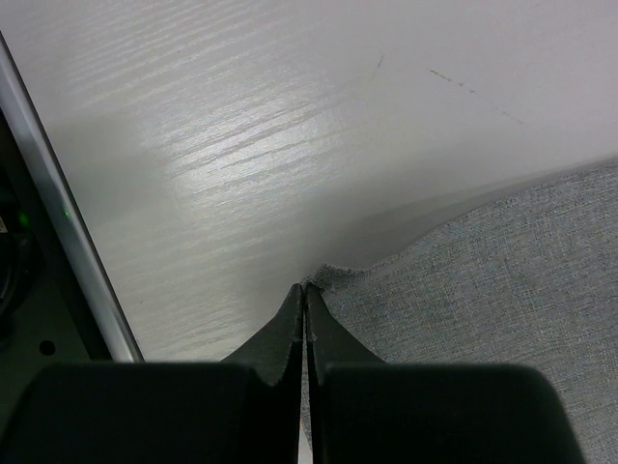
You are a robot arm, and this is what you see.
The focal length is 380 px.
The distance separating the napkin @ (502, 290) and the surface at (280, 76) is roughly 5 inches.
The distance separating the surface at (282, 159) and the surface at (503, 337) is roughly 5 inches.
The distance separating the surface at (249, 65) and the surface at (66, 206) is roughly 4 inches.
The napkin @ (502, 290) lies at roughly 6 inches from the camera.
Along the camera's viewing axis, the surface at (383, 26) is 6 inches out.
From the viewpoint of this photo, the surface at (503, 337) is 6 inches away.
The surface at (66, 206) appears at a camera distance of 6 inches.
